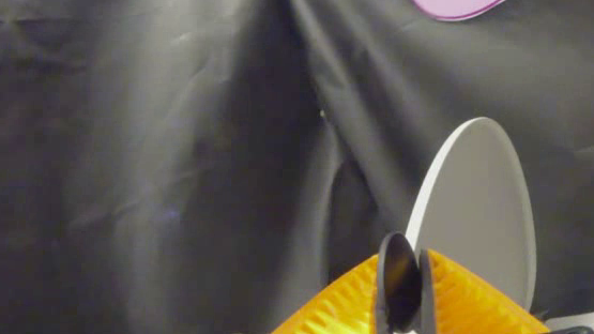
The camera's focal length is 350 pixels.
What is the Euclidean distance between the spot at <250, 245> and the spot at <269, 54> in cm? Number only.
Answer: 34.6
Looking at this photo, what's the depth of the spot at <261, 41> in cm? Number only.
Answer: 54.7
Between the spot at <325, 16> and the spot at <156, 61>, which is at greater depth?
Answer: spot at <325, 16>
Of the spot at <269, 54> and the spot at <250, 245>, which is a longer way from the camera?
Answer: spot at <269, 54>
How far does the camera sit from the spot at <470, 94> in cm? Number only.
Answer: 45.4
